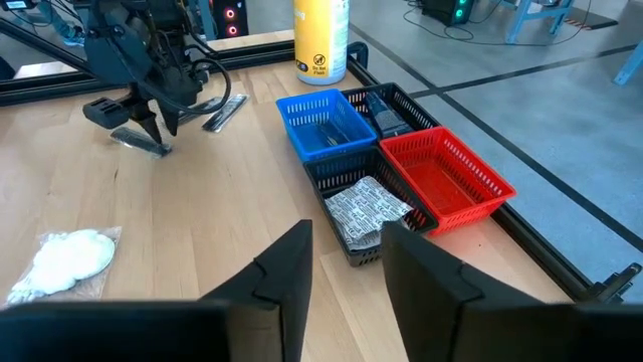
Judging by eye, pixel 350,140 is 53.9 centimetres from the camera.
Judging by eye, pixel 177,245 is 40.3 centimetres from the camera.
Judging by eye, pixel 140,145 is 54.2 centimetres from the camera.
Judging by eye, pixel 485,43 is 289.5 centimetres from the camera.
Judging by eye, pixel 549,74 is 249.0 centimetres from the camera.
Judging by eye, pixel 560,226 is 144.2 centimetres from the camera.
The vector from pixel 140,145 to pixel 485,43 has a length of 318.0 centimetres.
The camera is separated from pixel 308,320 by 33.8 centimetres.
